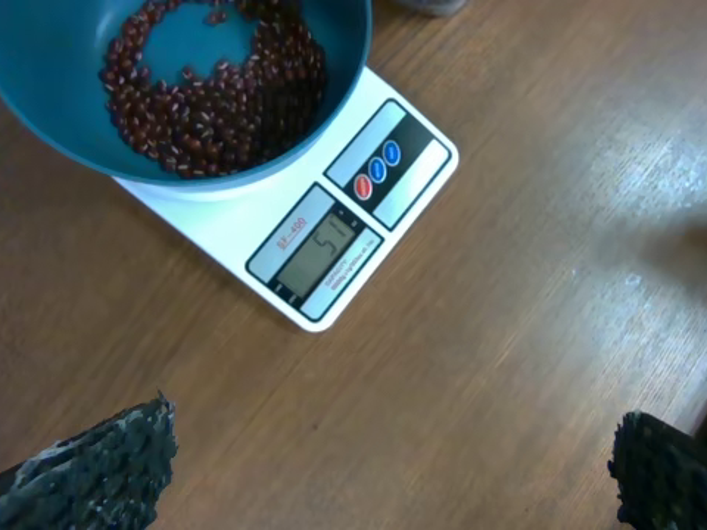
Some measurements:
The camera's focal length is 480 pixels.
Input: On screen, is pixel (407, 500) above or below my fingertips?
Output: Below
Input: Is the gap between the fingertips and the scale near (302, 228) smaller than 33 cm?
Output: Yes
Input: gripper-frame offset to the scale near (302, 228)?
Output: 6.0 cm left; 3.5 cm down; 19.9 cm forward
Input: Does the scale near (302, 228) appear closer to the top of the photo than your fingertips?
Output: Yes
